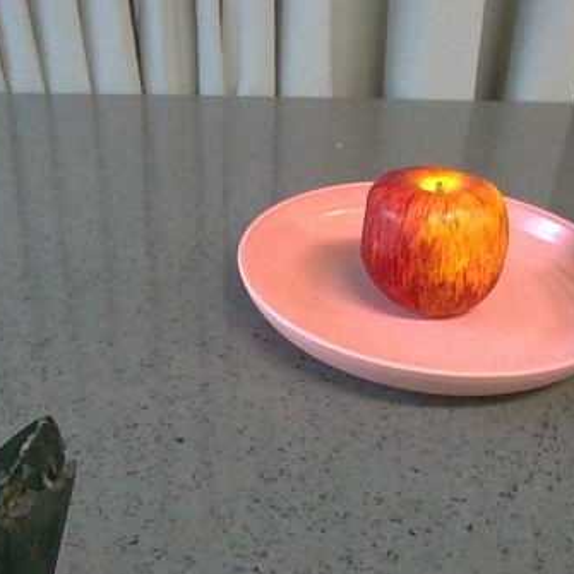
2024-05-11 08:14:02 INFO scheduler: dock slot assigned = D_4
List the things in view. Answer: apple, pink plate, speckled grey countertop, pale curtain or blinds, dark gripper tip
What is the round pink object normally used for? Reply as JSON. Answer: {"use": "holding or serving food"}
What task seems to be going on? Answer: The gripper seems to be picking up an apple from a plate or placing it there.
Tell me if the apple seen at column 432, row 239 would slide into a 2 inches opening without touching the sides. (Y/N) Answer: N.
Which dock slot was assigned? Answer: D_4
